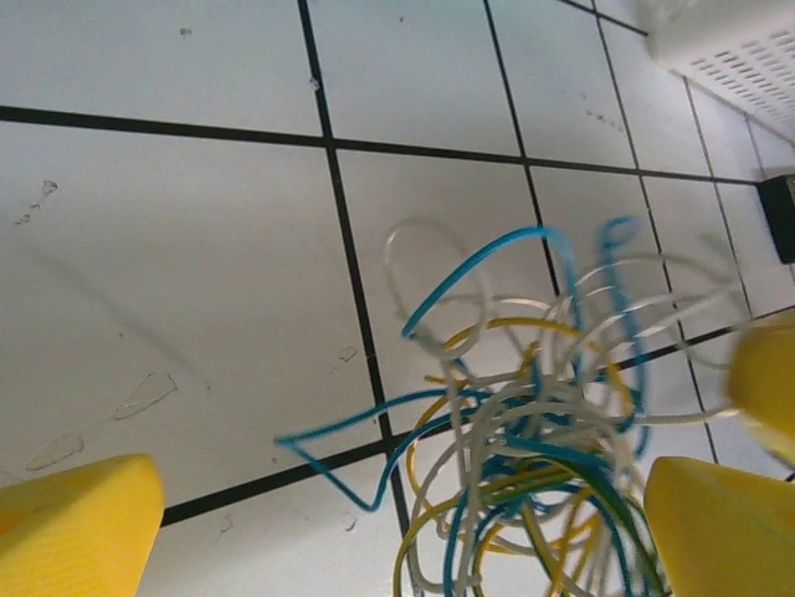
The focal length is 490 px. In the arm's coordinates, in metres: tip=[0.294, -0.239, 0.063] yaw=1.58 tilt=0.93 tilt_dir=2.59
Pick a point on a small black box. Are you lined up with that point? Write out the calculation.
Small black box: at (776, 192)
Spot straight below the gripper: (290, 469)
Offset right in the picture ≈ 0.375 m
Offset up in the picture ≈ 0.193 m
Picture right, in the arm's axes = (cos(yaw), sin(yaw)) = (cos(1.58), sin(1.58)) = (-0.009, 1.000)
Picture up, in the arm's axes = (-sin(yaw), cos(yaw)) = (-1.000, -0.009)
Move = offset right × picture right + offset up × picture up = 0.375 × (-0.009, 1.000) + 0.193 × (-1.000, -0.009) = (-0.196, 0.373) m
Goal = tip + move = (0.294, -0.239) + (-0.196, 0.373) = (0.098, 0.134) m
Length of the move = √((-0.196)² + 0.373²) = 0.421 m
Lined up (within 0.02 m)? 0.421 ≥ 0.02, so no
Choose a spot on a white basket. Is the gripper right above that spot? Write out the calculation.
White basket: at (733, 46)
Spot straight below the gripper: (290, 469)
Offset right in the picture ≈ 0.239 m
Offset up in the picture ≈ 0.232 m
Picture right, in the arm's axes = (cos(yaw), sin(yaw)) = (cos(1.58), sin(1.58)) = (-0.009, 1.000)
Picture up, in the arm's axes = (-sin(yaw), cos(yaw)) = (-1.000, -0.009)
Move = offset right × picture right + offset up × picture up = 0.239 × (-0.009, 1.000) + 0.232 × (-1.000, -0.009) = (-0.234, 0.237) m
Goal = tip + move = (0.294, -0.239) + (-0.234, 0.237) = (0.060, -0.002) m
Length of the move = √((-0.234)² + 0.237²) = 0.333 m
Lined up (within 0.02 m)? 0.333 ≥ 0.02, so no
